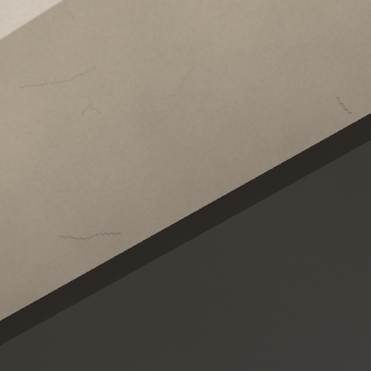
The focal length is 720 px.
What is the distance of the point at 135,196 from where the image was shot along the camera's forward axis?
0.166m

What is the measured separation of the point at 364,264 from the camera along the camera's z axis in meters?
0.137

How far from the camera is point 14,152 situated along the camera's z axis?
6.53 inches

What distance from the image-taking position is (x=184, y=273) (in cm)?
13.9

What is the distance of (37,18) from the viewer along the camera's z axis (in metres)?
0.161

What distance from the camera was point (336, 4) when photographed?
0.159m

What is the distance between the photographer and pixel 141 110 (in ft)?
0.536

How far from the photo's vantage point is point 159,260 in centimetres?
13.9

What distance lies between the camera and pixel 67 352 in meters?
0.142
